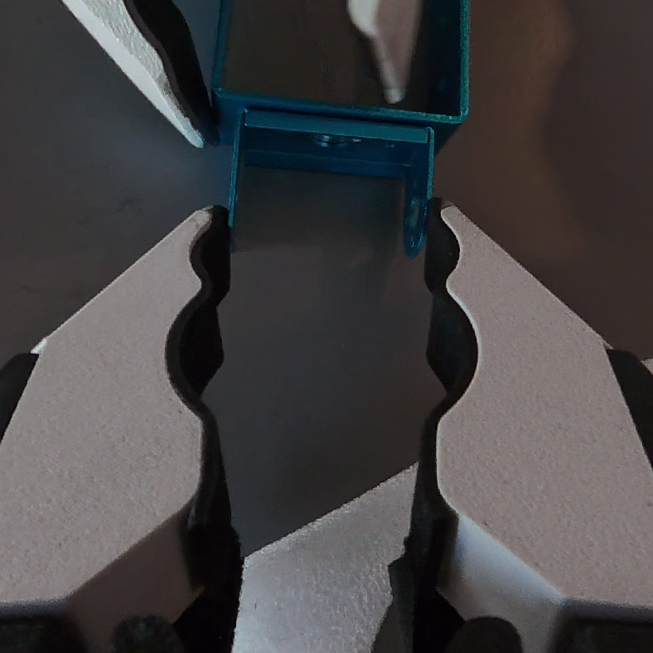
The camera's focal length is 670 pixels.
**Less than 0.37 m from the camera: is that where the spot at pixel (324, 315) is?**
yes

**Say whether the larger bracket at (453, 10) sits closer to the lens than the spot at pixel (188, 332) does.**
no

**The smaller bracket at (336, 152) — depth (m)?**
0.151

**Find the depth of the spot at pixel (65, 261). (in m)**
0.150

